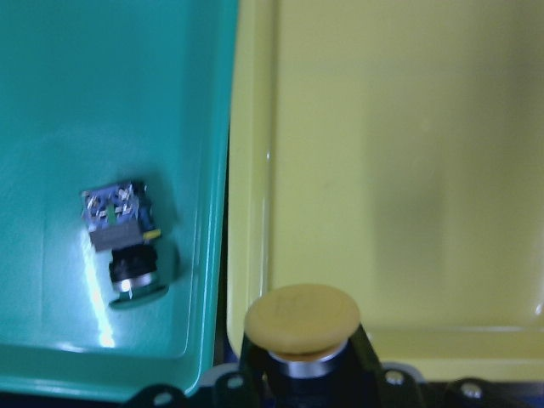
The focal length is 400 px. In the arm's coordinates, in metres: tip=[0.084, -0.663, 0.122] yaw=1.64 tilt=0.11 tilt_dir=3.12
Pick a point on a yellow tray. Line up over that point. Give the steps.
Yellow tray: pixel (382, 170)
Going straight down, the gripper lands at: (302, 346)
Error right in the picture ≈ 0.066 m
Error up in the picture ≈ 0.079 m
Picture right, in the arm's axes = (cos(yaw), sin(yaw)) = (cos(1.64), sin(1.64)) = (-0.069, 0.998)
Picture up, in the arm's axes = (-sin(yaw), cos(yaw)) = (-0.998, -0.069)
Move = error right × picture right + error up × picture up = 0.066 × (-0.069, 0.998) + 0.079 × (-0.998, -0.069) = (-0.083, 0.060) m
Target = tip + move = (0.084, -0.663) + (-0.083, 0.060) = (0.001, -0.603) m
Length of the move = √((-0.083)² + 0.060²) = 0.102 m
Lined up before moving (within 0.02 m)? 0.102 ≥ 0.02, so no
